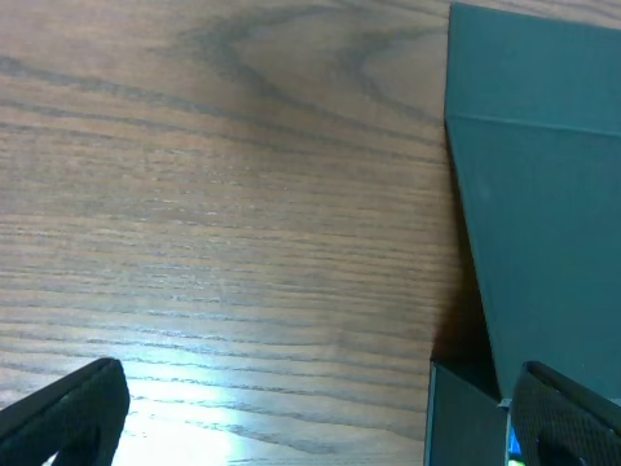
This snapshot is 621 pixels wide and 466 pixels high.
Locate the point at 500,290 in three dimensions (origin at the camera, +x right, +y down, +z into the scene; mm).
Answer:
(102, 31, 224)

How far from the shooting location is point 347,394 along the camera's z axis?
0.270 metres

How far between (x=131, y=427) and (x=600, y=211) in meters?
0.319

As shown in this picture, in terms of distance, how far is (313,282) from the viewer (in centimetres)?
26.9

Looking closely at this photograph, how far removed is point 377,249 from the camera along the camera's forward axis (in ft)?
0.902

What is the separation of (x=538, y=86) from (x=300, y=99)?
169mm

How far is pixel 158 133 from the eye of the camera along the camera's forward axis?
0.841 feet

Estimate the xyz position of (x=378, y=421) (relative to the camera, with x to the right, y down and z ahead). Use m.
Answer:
(0.044, 0.123, 0.273)

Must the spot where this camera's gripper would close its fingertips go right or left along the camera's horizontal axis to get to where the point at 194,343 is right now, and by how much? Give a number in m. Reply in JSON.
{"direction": "left", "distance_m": 0.071}

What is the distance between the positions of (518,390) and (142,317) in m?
0.218

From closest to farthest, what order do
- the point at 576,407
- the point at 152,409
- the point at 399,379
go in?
the point at 576,407, the point at 152,409, the point at 399,379

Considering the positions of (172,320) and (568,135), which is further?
(568,135)

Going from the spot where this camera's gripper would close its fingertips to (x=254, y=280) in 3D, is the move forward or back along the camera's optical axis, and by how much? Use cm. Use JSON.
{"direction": "forward", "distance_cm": 16.8}

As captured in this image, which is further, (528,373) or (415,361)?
(415,361)

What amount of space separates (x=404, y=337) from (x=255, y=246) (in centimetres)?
11.4

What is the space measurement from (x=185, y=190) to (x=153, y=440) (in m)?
0.152

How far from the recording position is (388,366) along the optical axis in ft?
0.901

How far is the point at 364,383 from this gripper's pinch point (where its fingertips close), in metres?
0.191

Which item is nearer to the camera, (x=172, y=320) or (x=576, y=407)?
(x=576, y=407)

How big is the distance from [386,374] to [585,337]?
11.7 centimetres

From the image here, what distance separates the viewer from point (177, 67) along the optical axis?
0.259 m

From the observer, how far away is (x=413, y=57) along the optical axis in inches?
11.03

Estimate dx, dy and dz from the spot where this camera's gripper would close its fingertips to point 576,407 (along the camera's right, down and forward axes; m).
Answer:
(0.046, -0.004, -0.023)

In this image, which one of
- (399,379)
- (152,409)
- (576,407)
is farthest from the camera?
(399,379)

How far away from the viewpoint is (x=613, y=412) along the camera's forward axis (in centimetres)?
6.8

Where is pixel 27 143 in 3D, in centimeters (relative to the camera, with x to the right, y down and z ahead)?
(-16.5, -5.3, 24.6)

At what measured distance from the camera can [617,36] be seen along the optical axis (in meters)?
0.302
